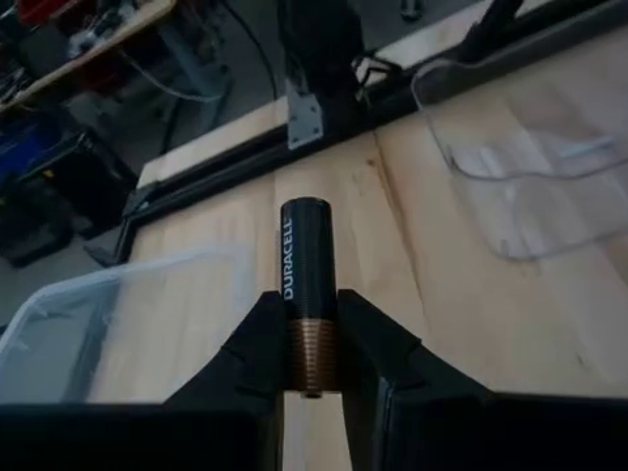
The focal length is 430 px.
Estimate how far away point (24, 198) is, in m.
2.455
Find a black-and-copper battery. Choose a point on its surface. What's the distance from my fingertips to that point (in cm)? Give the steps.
Where the fingertips would meet: pixel (297, 313), depth ≈ 11.0 cm
Black-and-copper battery: pixel (305, 253), depth ≈ 10.5 cm
Forward = object depth - fingertip depth = 10.5 - 11.0 = -0.5 cm
Right of the fingertips ≈ 0.2 cm
Down from the fingertips ≈ -1.6 cm
Straight-line distance = √(forward² + right² + down²) = √((-0.5)² + 0.2² + (-1.6)²) = 1.7 cm
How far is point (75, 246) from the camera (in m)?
2.661
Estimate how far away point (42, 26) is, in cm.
234.1
